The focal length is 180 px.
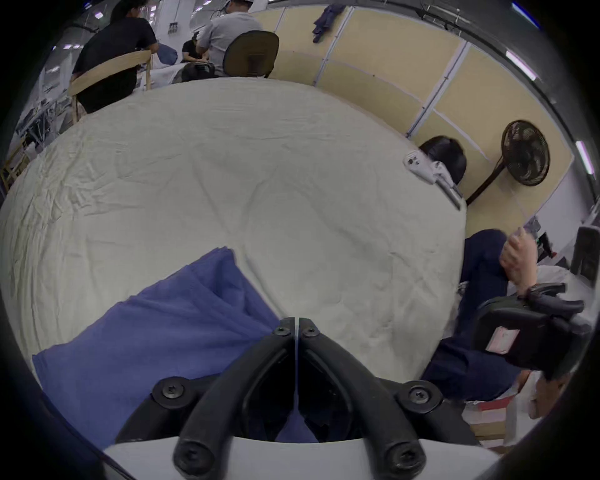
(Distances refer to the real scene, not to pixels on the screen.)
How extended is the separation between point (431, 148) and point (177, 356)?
3.842ft

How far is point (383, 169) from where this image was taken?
35.7 cm

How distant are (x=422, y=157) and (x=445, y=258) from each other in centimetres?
35.7

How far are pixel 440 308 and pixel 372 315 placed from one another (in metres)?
0.138

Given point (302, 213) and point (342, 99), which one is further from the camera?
point (342, 99)

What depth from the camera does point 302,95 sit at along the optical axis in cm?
58.0

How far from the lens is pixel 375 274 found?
0.193 m

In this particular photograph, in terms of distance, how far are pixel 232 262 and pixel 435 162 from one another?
2.732 feet

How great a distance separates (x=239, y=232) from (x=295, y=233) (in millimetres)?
58

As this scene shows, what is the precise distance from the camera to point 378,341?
15.1cm

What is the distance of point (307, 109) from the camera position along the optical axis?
0.452 metres

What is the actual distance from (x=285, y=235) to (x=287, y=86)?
872mm

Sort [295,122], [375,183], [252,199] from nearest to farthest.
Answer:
[252,199], [375,183], [295,122]

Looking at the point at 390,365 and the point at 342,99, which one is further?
the point at 342,99

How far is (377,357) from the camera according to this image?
142 mm

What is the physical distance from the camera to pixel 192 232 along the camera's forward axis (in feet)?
0.510

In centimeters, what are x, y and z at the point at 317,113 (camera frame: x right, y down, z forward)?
(5.2, -39.0, 45.2)

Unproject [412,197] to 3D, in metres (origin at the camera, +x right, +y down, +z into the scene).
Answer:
(0.246, -0.096, 0.334)

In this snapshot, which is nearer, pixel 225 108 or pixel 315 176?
pixel 315 176

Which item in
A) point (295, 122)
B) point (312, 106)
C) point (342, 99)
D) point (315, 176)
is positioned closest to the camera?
point (315, 176)

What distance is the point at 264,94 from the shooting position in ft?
1.528

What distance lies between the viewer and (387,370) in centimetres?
13.6

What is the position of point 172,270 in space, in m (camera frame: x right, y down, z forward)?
(-0.114, 0.026, 0.130)
